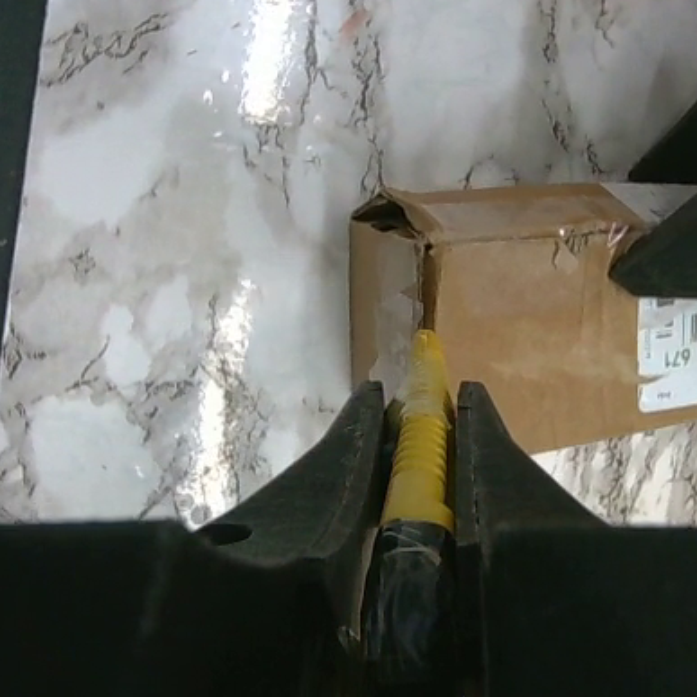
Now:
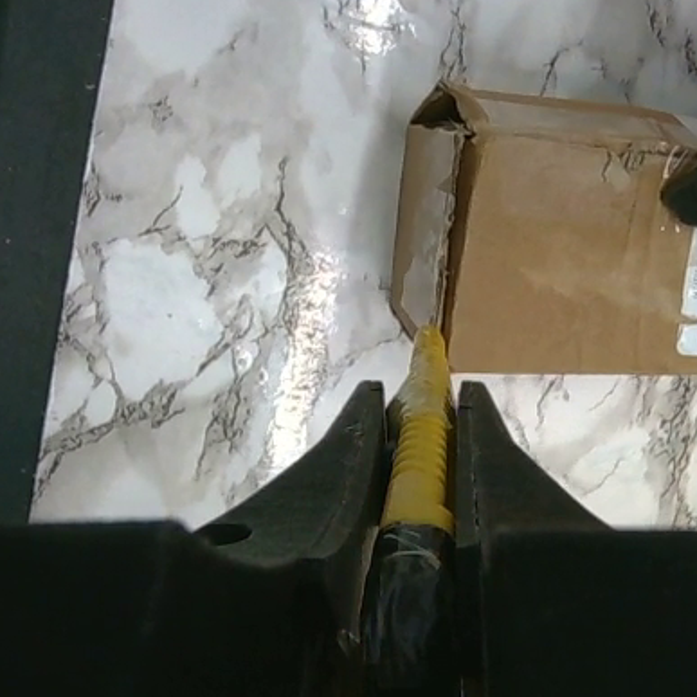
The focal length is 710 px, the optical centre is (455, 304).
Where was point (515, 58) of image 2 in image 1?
[433, 176]
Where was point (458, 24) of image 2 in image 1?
[376, 150]
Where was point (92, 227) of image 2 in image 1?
[14, 389]
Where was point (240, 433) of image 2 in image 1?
hidden
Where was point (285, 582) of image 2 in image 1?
on the gripper
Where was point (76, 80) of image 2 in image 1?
out of view
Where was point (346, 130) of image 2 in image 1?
[274, 262]
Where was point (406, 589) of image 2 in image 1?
on the gripper
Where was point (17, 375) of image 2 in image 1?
out of view
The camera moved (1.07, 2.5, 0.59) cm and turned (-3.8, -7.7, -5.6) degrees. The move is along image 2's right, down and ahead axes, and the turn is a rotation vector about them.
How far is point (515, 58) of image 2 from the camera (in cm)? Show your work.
Match in image 1: (433, 176)
Lens distortion: small
Without the rotation = (433, 176) rotated by (3.8, 7.7, 5.6) degrees = (544, 129)
Parallax in y = 129 - 58 = 71 px
Pixels from centre = 129 - 304 = -175 px
Depth = (focal length × move down - pixels from centre × move ahead) / parallax = (710 × 2.5 - (-175) × 0.59) / 71 = (1775 - (-103.25)) / 71 = 1878.25 / 71 = 26.5 cm
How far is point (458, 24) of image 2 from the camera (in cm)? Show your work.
Match in image 1: (376, 150)
Lens distortion: small
Without the rotation = (376, 150) rotated by (3.8, 7.7, 5.6) degrees = (489, 98)
Parallax in y = 98 - 24 = 74 px
Pixels from centre = 98 - 304 = -206 px
Depth = (focal length × move down - pixels from centre × move ahead) / parallax = (710 × 2.5 - (-206) × 0.59) / 74 = (1775 - (-121.54)) / 74 = 1896.54 / 74 = 25.6 cm
